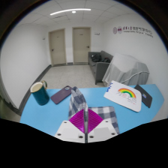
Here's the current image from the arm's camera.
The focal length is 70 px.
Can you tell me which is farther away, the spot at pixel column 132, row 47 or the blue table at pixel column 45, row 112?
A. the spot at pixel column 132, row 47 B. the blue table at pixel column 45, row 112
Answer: A.
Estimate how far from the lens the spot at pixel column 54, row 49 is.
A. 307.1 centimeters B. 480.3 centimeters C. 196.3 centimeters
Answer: A.
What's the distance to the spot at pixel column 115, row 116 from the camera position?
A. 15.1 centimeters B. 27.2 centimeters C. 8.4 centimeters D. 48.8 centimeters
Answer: B.
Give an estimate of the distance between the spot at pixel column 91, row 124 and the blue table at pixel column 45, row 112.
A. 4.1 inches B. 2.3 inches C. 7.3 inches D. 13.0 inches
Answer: D.
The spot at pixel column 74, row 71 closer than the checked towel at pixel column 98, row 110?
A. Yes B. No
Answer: B.
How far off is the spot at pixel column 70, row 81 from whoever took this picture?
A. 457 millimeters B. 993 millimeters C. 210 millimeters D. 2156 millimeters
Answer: D.
